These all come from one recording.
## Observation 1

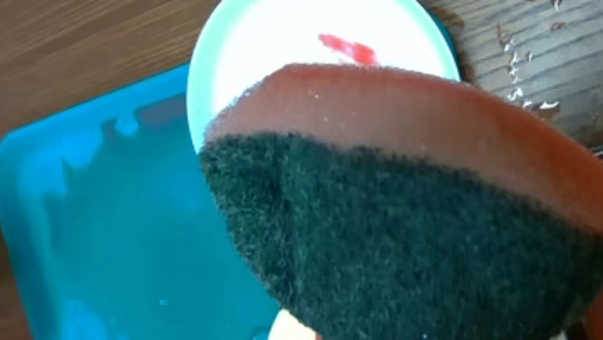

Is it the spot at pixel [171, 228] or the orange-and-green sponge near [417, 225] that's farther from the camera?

the spot at pixel [171, 228]

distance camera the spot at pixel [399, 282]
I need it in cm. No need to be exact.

about 7 cm

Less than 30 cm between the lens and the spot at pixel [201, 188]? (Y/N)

N

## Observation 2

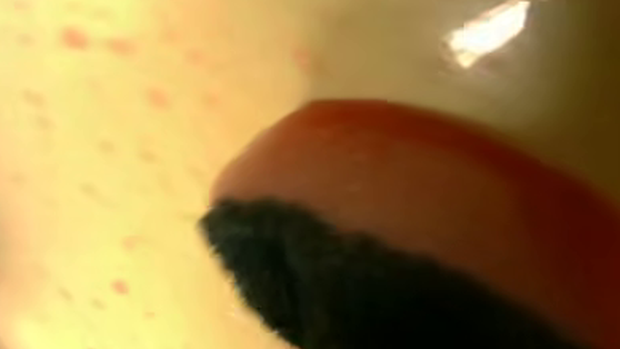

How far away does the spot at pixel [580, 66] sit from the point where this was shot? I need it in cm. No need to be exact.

about 7 cm

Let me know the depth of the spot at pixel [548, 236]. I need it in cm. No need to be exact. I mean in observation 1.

about 6 cm

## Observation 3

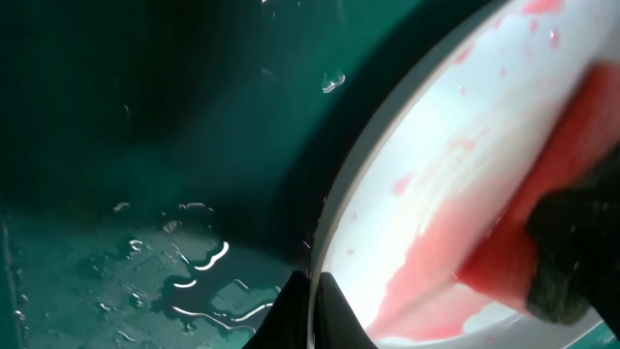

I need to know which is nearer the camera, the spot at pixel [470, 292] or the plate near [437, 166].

the plate near [437, 166]

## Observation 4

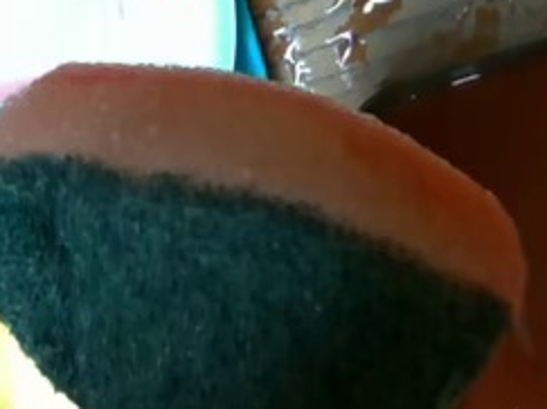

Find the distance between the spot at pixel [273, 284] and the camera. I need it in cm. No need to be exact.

about 7 cm

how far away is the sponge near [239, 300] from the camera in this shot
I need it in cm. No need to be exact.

about 7 cm

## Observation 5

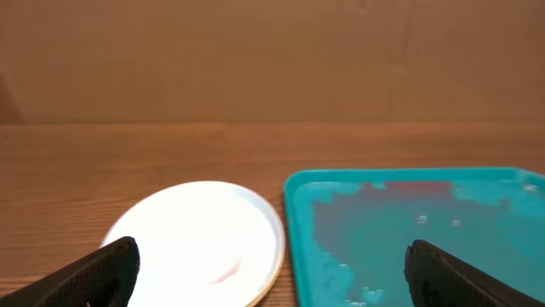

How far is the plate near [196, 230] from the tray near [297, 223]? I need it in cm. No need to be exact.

about 12 cm

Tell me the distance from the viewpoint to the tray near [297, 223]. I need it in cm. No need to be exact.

about 34 cm

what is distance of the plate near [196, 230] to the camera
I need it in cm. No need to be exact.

about 32 cm

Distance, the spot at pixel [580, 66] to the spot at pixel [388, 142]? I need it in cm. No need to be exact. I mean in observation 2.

about 3 cm

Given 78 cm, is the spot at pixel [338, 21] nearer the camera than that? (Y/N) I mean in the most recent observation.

Y

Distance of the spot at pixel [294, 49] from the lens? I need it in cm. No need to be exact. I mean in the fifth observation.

about 55 cm

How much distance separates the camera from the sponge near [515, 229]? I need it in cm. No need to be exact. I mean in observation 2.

about 8 cm

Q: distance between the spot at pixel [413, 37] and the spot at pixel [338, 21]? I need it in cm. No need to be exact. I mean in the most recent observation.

about 16 cm

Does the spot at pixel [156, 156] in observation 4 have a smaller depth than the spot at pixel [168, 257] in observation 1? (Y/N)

Y

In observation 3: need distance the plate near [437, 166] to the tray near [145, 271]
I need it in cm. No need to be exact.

about 9 cm

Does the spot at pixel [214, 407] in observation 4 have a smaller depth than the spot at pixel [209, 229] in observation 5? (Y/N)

Y

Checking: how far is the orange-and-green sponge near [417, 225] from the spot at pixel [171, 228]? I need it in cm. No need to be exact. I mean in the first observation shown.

about 40 cm

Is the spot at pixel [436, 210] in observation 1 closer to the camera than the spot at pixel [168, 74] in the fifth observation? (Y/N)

Y

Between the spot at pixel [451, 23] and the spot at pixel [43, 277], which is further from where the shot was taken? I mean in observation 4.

the spot at pixel [451, 23]

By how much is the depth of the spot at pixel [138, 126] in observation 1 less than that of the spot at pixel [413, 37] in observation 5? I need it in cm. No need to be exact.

11 cm

